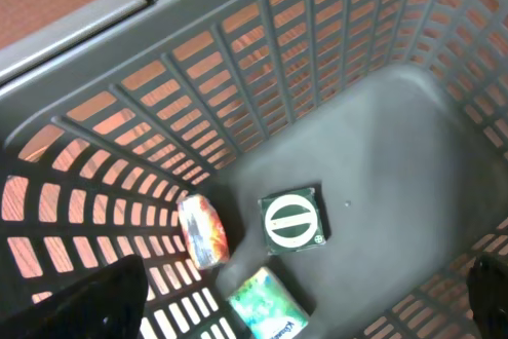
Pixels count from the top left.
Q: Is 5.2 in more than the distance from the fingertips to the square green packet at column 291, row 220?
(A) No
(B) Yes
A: A
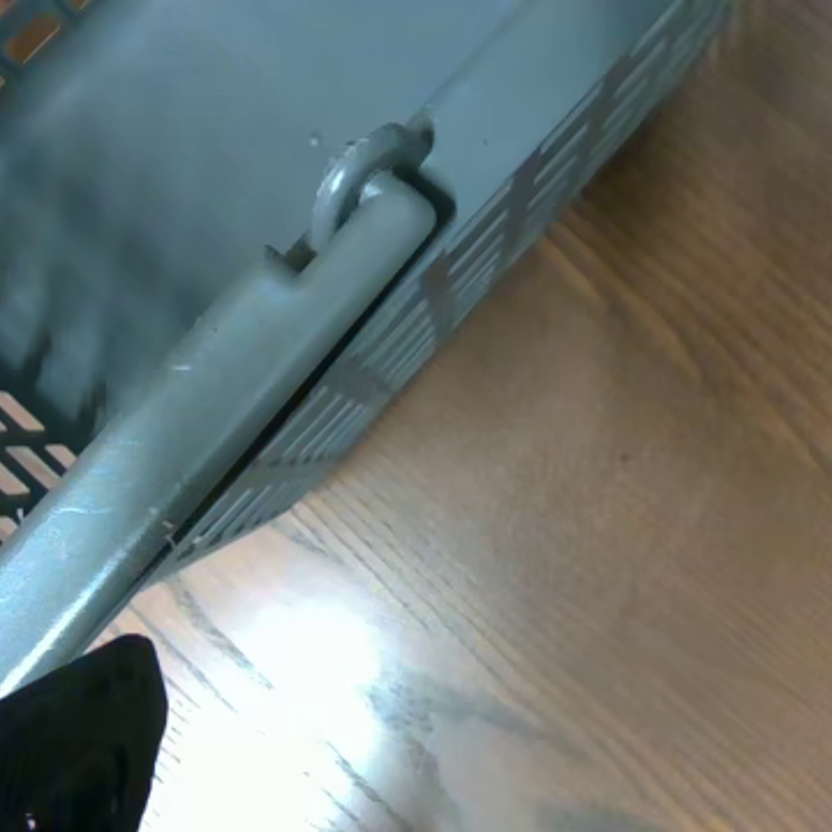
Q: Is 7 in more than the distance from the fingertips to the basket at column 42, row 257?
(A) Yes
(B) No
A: B
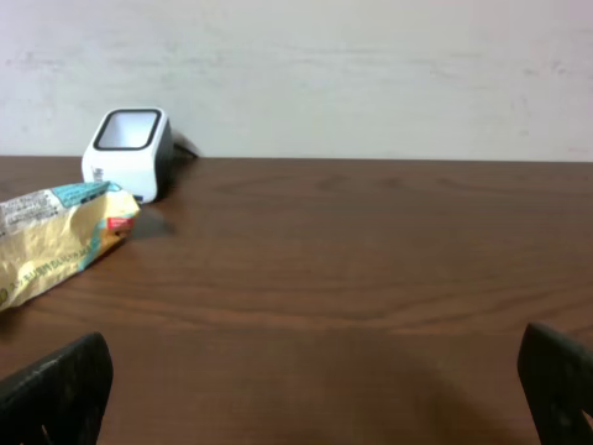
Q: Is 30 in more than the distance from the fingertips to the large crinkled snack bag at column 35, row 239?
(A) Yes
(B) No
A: A
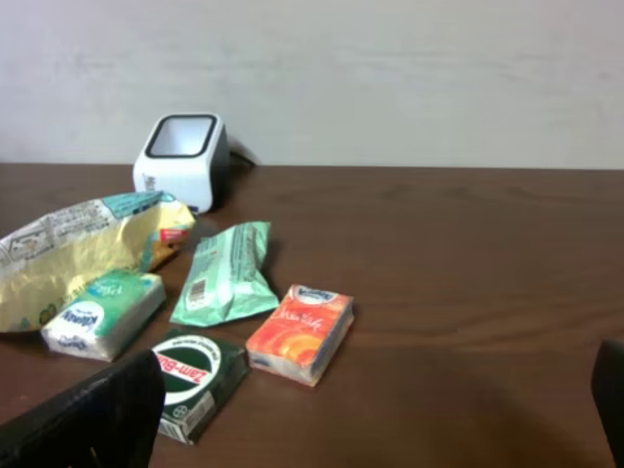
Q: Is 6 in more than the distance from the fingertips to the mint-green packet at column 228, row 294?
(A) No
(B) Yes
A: A
